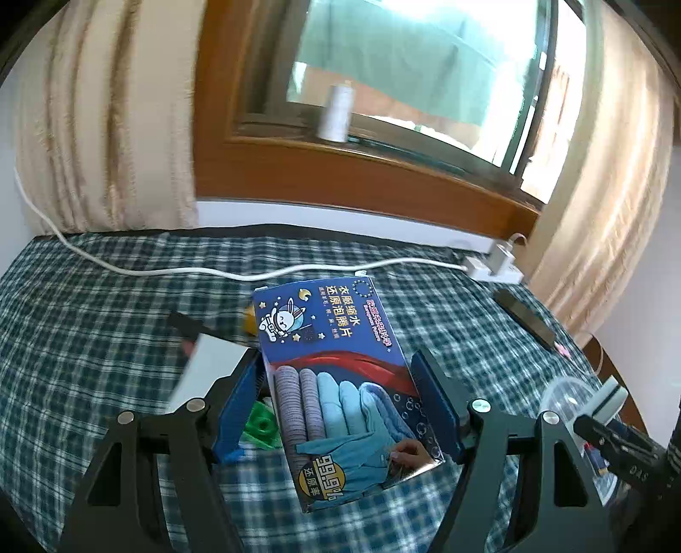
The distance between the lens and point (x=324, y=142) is 16 in.
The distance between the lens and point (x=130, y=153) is 10 in.
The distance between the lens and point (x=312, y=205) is 18 in.
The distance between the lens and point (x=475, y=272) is 19 in.
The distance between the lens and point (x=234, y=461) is 6 in.
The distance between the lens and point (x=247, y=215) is 17 in.
